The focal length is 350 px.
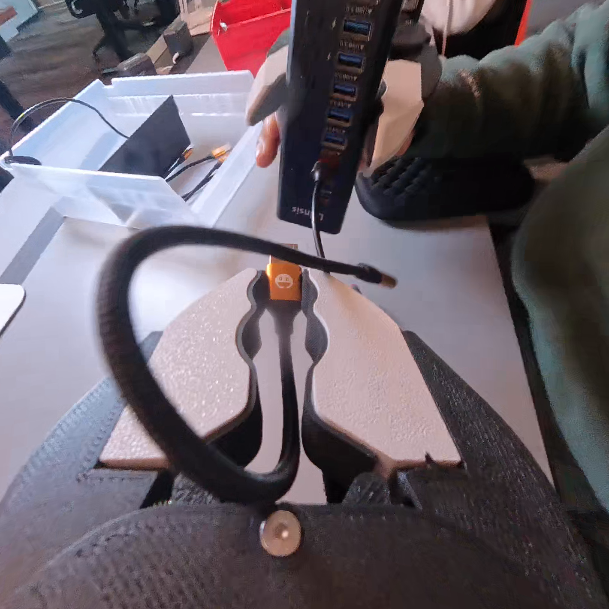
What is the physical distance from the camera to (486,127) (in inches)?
13.64

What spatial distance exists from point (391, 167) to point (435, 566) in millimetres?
417

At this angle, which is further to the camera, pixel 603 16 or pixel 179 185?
pixel 179 185

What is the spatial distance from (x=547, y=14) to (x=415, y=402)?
3052 mm

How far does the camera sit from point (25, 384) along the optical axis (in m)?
0.34

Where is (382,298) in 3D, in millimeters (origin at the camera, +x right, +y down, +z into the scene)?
(72, -7, 334)

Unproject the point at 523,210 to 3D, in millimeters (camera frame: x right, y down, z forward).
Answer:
(238, -104, 393)

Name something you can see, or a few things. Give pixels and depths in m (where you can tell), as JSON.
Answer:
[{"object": "white bin", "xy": [138, 192], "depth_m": 0.365}, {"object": "grey table", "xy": [18, 397], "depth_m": 0.335}, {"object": "black braided cable", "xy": [121, 335]}, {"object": "thin black lead", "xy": [317, 206], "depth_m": 0.220}, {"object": "hub", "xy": [335, 72], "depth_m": 0.172}]

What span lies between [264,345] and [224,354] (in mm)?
241

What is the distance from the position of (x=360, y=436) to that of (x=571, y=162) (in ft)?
1.06

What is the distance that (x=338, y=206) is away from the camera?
22.6 centimetres

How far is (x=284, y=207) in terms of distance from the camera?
235 mm

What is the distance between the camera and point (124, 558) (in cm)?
4.6

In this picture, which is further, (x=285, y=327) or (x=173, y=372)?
(x=285, y=327)

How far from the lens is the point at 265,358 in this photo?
318 mm

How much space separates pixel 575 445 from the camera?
0.768 feet

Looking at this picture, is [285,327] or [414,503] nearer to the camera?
[414,503]

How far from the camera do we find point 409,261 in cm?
35.2
